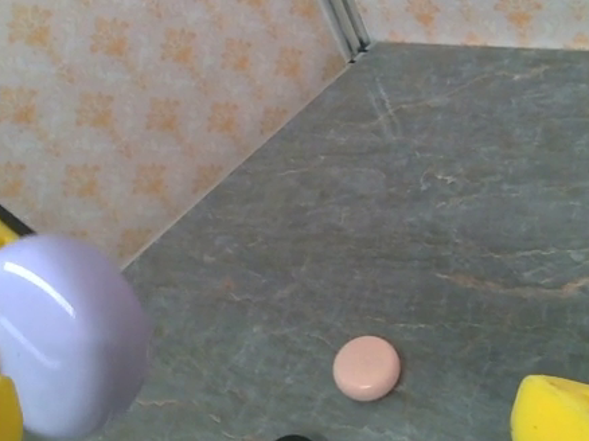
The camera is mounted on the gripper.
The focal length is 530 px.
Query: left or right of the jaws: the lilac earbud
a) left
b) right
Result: a
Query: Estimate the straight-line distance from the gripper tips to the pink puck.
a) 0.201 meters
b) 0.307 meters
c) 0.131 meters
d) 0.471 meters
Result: b
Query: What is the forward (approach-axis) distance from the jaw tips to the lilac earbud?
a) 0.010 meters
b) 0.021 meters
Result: b
